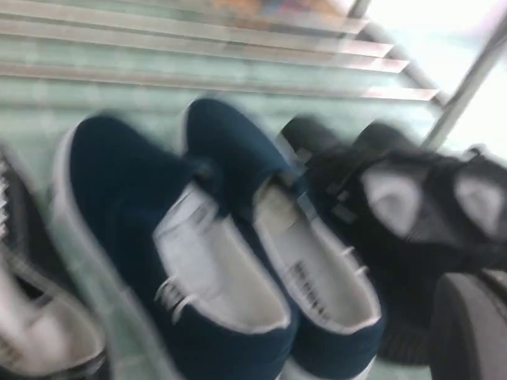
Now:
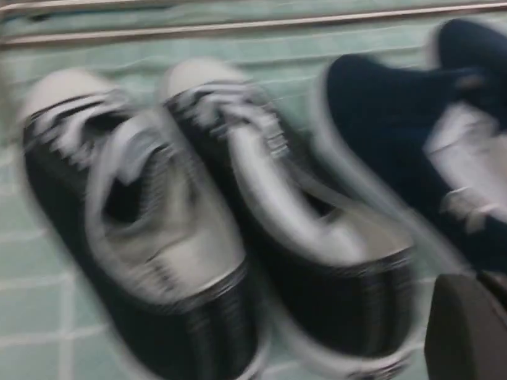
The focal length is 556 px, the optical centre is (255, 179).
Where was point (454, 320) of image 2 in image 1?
on the gripper
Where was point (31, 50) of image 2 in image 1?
out of view
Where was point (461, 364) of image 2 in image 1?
on the gripper
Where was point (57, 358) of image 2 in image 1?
out of view
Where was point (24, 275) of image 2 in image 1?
out of view
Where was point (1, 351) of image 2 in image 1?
out of view
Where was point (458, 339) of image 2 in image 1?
on the gripper
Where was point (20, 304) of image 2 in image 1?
out of view
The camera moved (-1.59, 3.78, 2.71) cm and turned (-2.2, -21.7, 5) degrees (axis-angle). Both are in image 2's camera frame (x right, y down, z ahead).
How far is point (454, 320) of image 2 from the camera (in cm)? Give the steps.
Match in image 1: it moves with the camera, so can't triangulate
Depth by eye ≈ 10.1 cm
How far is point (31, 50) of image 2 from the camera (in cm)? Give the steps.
Match in image 1: out of view, so can't triangulate
Depth by eye ≈ 52.6 cm
